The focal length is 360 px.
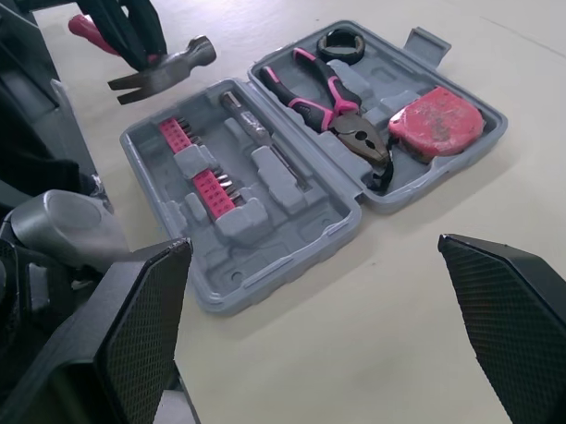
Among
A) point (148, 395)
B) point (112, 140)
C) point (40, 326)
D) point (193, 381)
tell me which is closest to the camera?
point (148, 395)

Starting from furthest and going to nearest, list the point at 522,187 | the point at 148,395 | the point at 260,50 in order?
the point at 260,50 > the point at 522,187 > the point at 148,395

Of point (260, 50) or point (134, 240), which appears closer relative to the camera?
point (134, 240)

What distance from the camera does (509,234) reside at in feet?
0.761

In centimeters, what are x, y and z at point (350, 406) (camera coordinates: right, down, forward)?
(3.6, 10.3, 19.2)

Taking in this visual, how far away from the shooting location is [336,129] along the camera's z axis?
0.285 meters

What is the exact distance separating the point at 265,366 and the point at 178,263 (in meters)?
0.142

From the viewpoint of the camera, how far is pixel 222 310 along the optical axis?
21.2 cm

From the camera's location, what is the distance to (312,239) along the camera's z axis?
0.789 feet

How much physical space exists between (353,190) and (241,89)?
0.488 feet

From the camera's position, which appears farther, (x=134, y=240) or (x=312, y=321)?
(x=134, y=240)

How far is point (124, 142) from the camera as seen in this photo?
1.007ft

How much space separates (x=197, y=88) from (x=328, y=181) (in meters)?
0.196

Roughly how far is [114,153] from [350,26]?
25.6cm

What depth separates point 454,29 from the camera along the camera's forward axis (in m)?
0.363

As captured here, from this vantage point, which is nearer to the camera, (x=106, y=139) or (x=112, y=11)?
(x=112, y=11)

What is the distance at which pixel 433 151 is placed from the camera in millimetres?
254

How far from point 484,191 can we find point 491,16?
0.749ft

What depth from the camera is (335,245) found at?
9.11 inches

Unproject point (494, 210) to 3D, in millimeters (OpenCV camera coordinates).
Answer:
(141, -1, 243)

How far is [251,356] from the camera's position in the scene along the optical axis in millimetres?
214

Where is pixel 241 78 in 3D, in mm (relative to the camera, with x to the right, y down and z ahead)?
(-42, -134, 367)

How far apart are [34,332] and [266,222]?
20.0 centimetres
